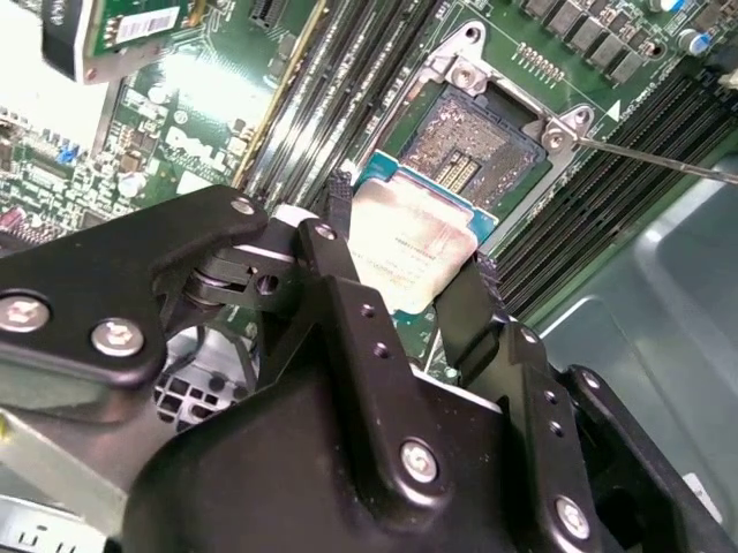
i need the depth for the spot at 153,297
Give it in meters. 0.071 m or so.
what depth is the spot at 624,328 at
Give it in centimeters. Approximately 19.9 cm.
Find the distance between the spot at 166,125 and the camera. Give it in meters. Estimated at 0.191 m.
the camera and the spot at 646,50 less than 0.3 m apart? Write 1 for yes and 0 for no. 1
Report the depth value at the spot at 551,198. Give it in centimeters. Roughly 20.4 cm.
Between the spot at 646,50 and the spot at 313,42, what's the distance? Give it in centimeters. It comes to 12.3 cm.
